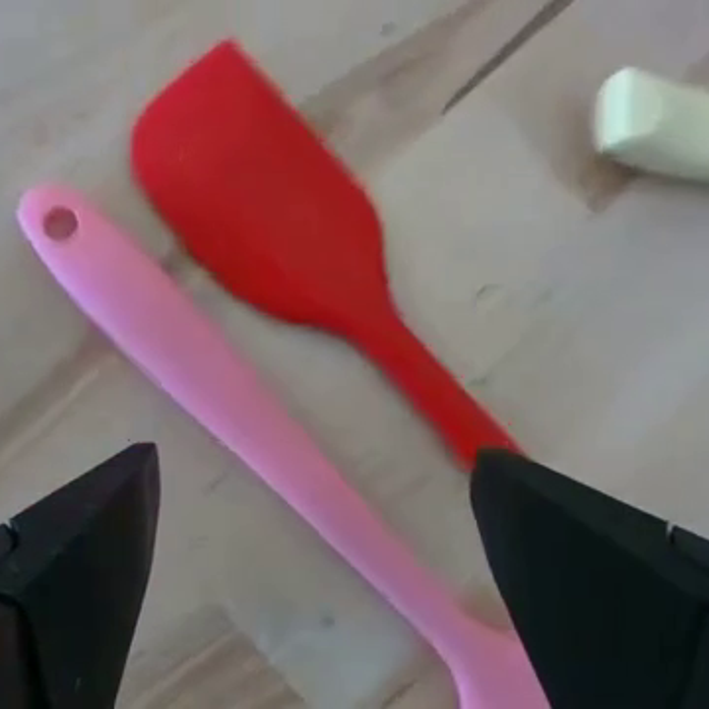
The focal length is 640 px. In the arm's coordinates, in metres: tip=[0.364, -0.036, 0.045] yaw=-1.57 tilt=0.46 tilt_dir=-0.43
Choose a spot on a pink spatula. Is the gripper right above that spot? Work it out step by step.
Pink spatula: pixel (215, 394)
Where the gripper would land: (277, 457)
Offset right in the picture ≈ -0.014 m
Offset up in the picture ≈ 0.014 m
Picture right, in the arm's axes = (cos(yaw), sin(yaw)) = (cos(-1.57), sin(-1.57)) = (0.001, -1.000)
Picture up, in the arm's axes = (-sin(yaw), cos(yaw)) = (1.000, 0.001)
Move = offset right × picture right + offset up × picture up = -0.014 × (0.001, -1.000) + 0.014 × (1.000, 0.001) = (0.014, 0.014) m
New position = tip + move = (0.364, -0.036) + (0.014, 0.014) = (0.378, -0.022) m
Distance to move = √(0.014² + 0.014²) = 0.01980 m
Lined up (within 0.02 m)? 0.01980 < 0.02, so yes
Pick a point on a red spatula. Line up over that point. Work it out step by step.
Red spatula: pixel (286, 249)
Where the gripper would land: (277, 457)
Offset right in the picture ≈ 0.000 m
Offset up in the picture ≈ 0.046 m
Picture right, in the arm's axes = (cos(yaw), sin(yaw)) = (cos(-1.57), sin(-1.57)) = (0.001, -1.000)
Picture up, in the arm's axes = (-sin(yaw), cos(yaw)) = (1.000, 0.001)
Move = offset right × picture right + offset up × picture up = 0.000 × (0.001, -1.000) + 0.046 × (1.000, 0.001) = (0.046, 0.000) m
New position = tip + move = (0.364, -0.036) + (0.046, 0.000) = (0.410, -0.036) m
Distance to move = √(0.046² + 0.000²) = 0.046 m
Lined up before the move (within 0.02 m)? 0.046 ≥ 0.02, so no
